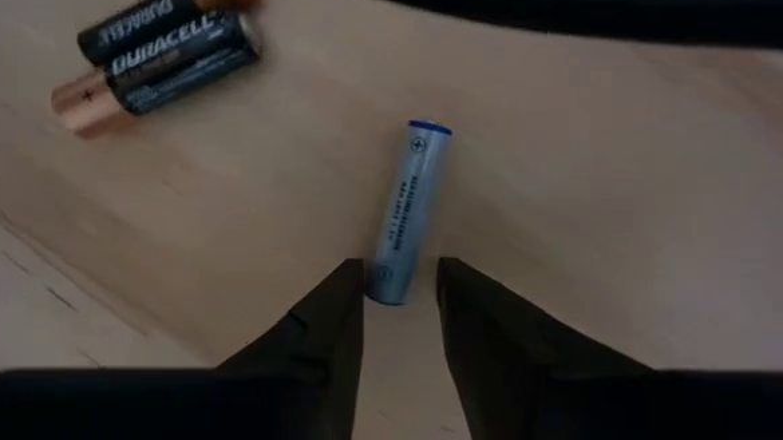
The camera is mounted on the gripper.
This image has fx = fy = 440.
The lateral offset of the silvery battery seen at [406, 217] from the gripper fingertips is 0.001 m right.
